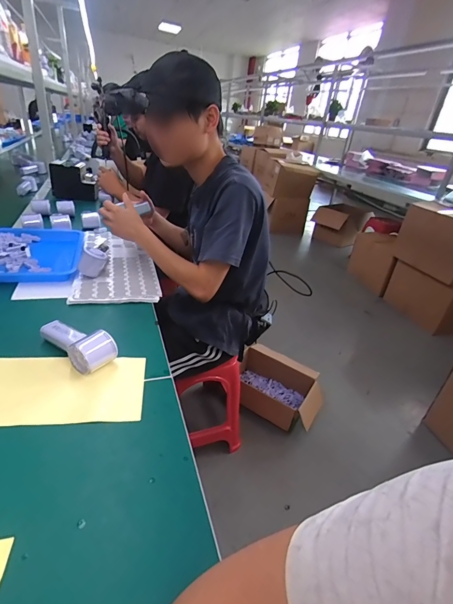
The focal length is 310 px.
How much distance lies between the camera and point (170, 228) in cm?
107.4

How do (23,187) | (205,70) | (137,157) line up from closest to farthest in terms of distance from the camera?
(205,70) < (23,187) < (137,157)

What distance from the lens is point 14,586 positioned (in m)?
0.29

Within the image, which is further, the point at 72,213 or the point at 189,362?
the point at 72,213

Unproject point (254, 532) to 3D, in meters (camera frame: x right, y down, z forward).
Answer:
(0.091, 0.760, 1.033)

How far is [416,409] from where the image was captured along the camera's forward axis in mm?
1524

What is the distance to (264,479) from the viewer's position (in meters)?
1.11

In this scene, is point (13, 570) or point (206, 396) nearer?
point (13, 570)

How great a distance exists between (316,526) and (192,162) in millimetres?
773

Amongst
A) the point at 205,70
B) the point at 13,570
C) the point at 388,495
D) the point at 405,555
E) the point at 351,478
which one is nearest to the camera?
the point at 405,555

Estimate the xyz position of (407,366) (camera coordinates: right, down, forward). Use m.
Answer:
(1.118, 0.400, 1.933)

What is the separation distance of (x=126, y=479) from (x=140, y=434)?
0.206 ft

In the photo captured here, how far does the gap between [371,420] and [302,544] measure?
1.53 metres

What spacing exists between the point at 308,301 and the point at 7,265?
1.70 m

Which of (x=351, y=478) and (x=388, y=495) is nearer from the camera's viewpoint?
(x=388, y=495)

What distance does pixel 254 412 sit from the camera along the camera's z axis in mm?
1351

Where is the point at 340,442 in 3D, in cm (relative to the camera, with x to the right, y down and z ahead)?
(45.0, 55.5, 124.2)

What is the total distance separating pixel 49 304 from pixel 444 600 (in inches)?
28.97

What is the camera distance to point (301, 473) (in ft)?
3.69

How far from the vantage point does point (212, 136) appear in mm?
751

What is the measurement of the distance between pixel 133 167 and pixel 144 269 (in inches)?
34.37

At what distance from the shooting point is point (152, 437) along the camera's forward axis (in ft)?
1.44

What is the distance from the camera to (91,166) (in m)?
1.90
